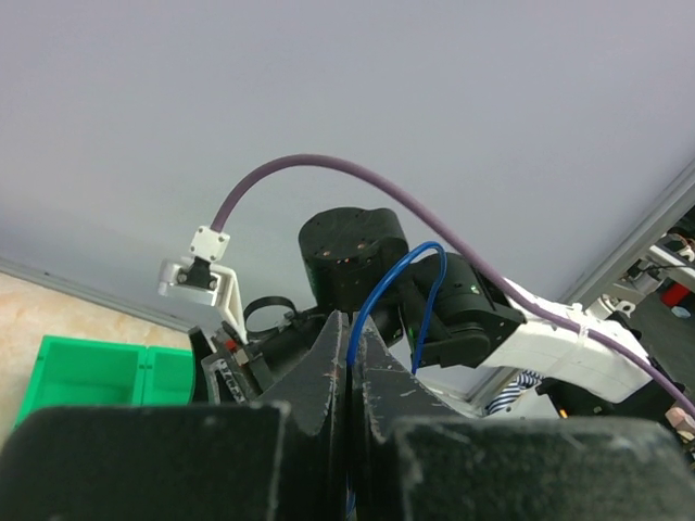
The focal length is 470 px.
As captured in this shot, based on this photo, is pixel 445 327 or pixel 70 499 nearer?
pixel 70 499

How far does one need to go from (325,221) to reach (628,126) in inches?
20.61

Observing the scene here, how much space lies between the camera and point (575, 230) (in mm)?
725

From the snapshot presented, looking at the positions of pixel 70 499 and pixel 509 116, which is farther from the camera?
pixel 509 116

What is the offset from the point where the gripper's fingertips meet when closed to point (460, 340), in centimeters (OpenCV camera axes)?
(7.6, 3.4, 16.7)

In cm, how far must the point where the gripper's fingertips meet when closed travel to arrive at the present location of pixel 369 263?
15.4

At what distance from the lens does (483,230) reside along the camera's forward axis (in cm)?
72.7

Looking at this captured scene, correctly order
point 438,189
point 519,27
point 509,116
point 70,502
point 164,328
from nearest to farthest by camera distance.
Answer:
point 70,502
point 519,27
point 509,116
point 438,189
point 164,328

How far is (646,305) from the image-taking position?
13.067 feet

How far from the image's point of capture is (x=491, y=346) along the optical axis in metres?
0.347

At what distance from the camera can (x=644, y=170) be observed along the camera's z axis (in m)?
0.664

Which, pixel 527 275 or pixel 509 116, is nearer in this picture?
pixel 509 116

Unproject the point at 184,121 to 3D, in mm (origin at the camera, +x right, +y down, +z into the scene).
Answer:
(-221, -188, 633)

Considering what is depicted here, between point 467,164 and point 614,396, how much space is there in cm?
35.7

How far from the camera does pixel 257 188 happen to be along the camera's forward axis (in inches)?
27.26

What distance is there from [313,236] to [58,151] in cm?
53.9

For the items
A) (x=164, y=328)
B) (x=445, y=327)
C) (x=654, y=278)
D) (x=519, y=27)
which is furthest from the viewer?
(x=654, y=278)

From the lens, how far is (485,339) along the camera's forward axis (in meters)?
0.323

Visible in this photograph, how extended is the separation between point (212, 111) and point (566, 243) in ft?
1.856

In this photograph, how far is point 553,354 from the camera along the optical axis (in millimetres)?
390

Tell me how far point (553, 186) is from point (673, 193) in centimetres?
17.3

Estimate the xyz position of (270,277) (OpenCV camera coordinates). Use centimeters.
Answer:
(-12.8, 2.8, 78.7)

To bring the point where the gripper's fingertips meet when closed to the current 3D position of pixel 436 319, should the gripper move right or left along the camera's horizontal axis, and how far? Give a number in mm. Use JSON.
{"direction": "right", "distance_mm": 60}

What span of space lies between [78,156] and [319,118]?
35.0 centimetres

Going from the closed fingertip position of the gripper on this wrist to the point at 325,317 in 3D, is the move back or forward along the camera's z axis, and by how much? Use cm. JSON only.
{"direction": "forward", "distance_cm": 17.3}

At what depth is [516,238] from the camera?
0.733 meters

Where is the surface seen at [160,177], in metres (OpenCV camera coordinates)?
(-0.273, -0.121, 0.683)
